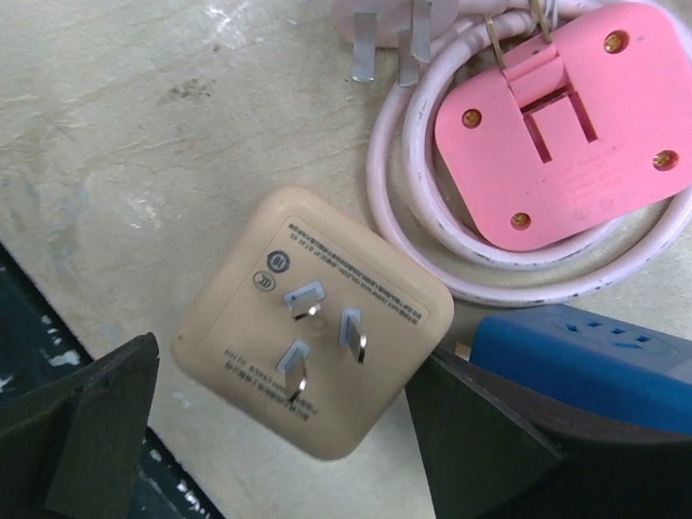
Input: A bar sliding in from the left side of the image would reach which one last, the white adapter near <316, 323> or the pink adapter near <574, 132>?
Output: the pink adapter
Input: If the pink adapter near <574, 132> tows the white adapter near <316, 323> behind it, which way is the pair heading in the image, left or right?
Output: right
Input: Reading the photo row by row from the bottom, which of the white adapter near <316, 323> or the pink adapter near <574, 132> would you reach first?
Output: the white adapter
